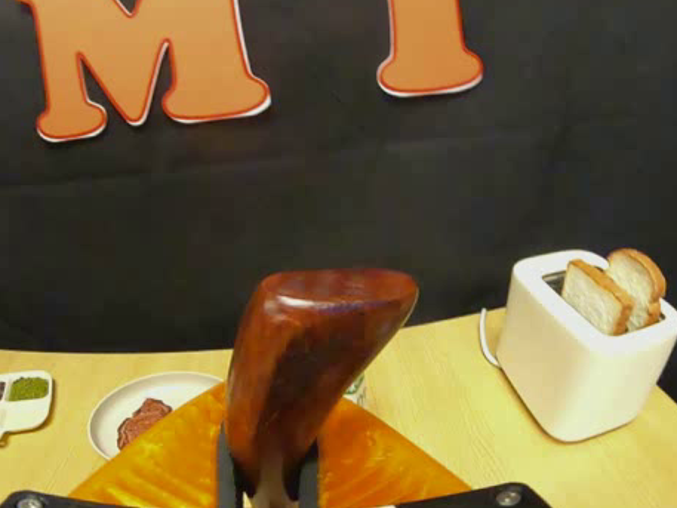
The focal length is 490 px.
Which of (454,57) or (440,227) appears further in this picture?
(440,227)

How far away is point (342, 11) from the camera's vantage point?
574 millimetres

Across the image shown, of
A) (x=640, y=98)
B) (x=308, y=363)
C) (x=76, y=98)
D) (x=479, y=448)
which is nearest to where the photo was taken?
(x=308, y=363)

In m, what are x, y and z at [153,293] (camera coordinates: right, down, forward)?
(-0.312, 0.086, 0.768)

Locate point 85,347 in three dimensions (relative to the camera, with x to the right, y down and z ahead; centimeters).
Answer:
(-48.9, 23.3, 83.6)

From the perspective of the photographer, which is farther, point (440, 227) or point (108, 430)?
point (440, 227)

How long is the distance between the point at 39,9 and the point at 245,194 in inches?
18.30

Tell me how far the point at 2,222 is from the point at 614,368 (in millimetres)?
921

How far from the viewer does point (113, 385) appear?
0.643 meters

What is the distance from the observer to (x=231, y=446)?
103 millimetres

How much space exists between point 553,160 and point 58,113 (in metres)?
0.796

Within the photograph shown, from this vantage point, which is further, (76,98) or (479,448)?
(76,98)

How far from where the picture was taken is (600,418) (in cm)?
41.3

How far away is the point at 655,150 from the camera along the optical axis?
2.359ft

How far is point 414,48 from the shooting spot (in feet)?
2.000

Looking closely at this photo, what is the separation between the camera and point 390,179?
70.1 cm

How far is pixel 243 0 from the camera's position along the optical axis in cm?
55.2

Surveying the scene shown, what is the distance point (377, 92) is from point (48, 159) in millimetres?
530

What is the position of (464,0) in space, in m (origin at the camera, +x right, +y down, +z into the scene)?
(0.201, -0.402, 0.581)

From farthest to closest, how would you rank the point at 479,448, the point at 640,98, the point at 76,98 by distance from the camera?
the point at 640,98, the point at 76,98, the point at 479,448

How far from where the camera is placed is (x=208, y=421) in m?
0.118

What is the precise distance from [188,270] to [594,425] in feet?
2.097

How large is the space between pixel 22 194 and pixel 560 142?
90.6cm
